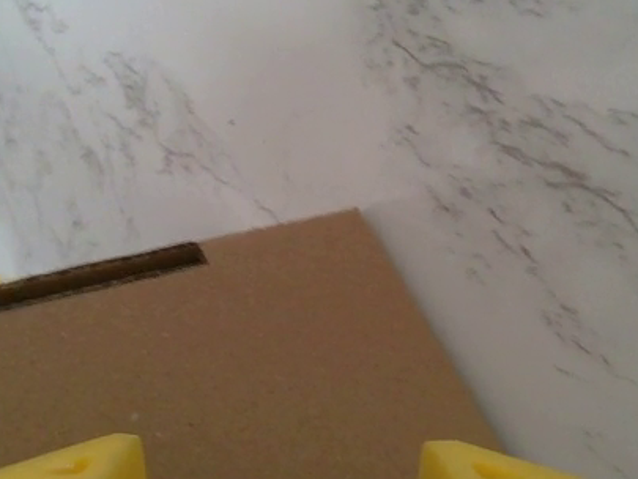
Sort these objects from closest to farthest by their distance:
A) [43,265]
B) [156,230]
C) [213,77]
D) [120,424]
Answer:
[120,424] < [213,77] < [156,230] < [43,265]

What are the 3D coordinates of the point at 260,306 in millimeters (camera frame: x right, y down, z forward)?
(-13, 14, 133)

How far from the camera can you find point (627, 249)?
123 mm

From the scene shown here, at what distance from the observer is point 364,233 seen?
165mm

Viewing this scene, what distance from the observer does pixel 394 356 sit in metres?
0.14

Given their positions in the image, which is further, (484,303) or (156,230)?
(156,230)

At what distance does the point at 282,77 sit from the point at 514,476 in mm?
137

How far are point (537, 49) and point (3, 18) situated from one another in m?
0.33

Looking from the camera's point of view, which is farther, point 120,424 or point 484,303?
point 484,303

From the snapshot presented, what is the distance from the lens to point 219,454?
10.9 cm

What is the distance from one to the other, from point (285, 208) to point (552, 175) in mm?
85

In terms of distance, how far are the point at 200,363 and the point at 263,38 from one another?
110mm

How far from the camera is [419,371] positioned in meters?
0.14

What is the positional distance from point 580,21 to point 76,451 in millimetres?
117

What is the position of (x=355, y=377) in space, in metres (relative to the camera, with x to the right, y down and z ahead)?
(0.007, 0.028, 0.129)

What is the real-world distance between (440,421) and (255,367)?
41 mm

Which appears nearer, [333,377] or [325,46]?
[333,377]

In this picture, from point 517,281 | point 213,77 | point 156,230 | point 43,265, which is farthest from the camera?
point 43,265

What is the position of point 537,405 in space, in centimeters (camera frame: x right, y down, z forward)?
(4.9, 3.7, 14.2)

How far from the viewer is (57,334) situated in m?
0.12

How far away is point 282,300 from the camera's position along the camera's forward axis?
13.6 centimetres

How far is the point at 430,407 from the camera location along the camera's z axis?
0.436 ft

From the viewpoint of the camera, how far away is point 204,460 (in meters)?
0.11
